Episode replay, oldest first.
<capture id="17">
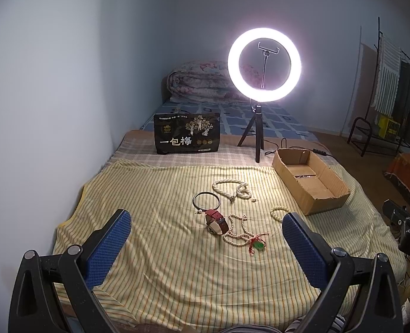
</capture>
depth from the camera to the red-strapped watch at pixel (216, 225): 36.2 centimeters
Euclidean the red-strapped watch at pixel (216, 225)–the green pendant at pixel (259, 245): 10.6 centimeters
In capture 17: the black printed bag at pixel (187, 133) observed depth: 63.7 centimeters
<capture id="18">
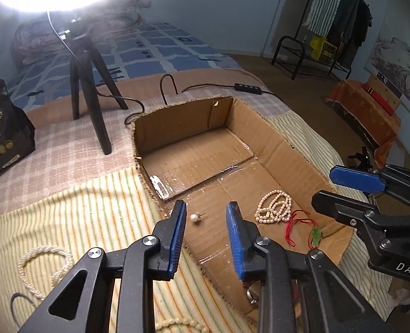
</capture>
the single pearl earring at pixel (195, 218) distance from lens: 20.0 centimeters
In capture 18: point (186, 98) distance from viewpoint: 35.1 centimeters
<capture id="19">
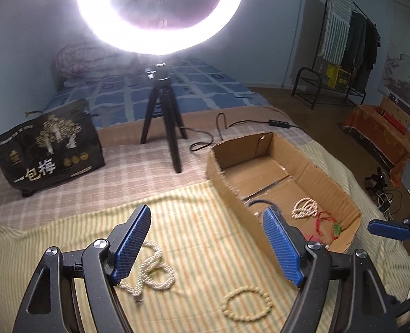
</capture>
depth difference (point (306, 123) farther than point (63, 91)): 60.7 centimeters
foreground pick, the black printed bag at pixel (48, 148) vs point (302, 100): the black printed bag at pixel (48, 148)
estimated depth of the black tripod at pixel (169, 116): 31.4 centimeters
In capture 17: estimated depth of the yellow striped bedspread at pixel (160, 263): 31.4 centimeters
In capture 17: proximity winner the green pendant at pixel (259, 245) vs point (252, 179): the green pendant at pixel (259, 245)
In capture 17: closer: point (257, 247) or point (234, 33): point (257, 247)
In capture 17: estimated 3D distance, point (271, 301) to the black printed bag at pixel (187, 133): 56.2 centimeters
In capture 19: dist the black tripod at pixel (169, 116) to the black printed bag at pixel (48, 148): 24.2 centimeters
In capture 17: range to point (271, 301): 24.9 centimeters
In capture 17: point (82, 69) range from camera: 37.3 centimeters
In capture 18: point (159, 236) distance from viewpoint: 8.5 centimeters
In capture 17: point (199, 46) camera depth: 149.5 centimeters
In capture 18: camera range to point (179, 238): 8.6 centimeters
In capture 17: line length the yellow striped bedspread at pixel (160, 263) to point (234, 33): 183.4 centimeters
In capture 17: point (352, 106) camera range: 167.9 centimeters
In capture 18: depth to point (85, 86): 19.0 centimeters
